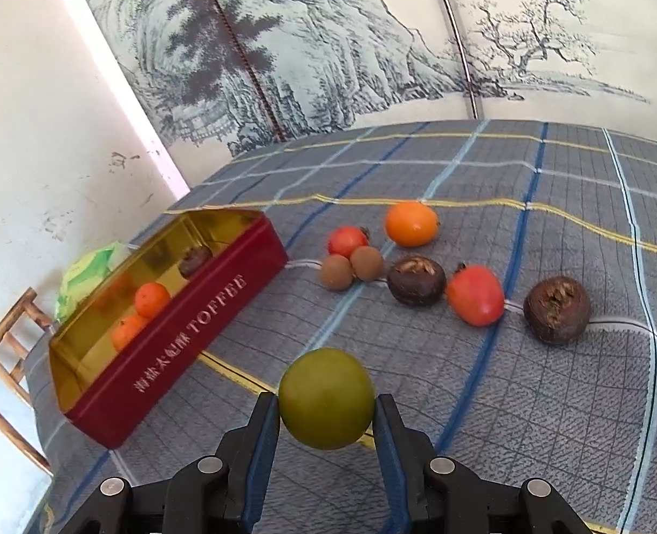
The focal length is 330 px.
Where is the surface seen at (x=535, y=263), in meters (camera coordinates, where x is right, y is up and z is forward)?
(0.144, 0.007, 0.201)

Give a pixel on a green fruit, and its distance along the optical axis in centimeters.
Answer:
[325,405], 10.3 centimeters

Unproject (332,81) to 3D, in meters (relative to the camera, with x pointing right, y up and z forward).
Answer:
(0.011, 0.435, 0.688)

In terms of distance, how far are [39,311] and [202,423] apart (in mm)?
883

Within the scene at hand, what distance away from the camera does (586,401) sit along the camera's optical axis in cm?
11.7

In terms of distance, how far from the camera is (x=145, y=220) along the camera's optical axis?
1.100 metres

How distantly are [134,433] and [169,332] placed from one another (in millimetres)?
85

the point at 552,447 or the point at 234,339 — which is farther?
the point at 234,339

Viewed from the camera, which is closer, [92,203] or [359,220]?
[359,220]

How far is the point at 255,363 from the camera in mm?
215

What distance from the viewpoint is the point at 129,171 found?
40.50 inches

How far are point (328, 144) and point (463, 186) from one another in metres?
0.347

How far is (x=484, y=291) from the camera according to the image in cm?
16.8

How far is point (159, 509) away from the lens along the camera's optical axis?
0.057m

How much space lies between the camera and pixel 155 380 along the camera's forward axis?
0.697 feet

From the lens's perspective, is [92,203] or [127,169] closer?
[92,203]

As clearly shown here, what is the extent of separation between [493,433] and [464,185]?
252 millimetres

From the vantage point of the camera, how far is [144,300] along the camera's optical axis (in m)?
0.286
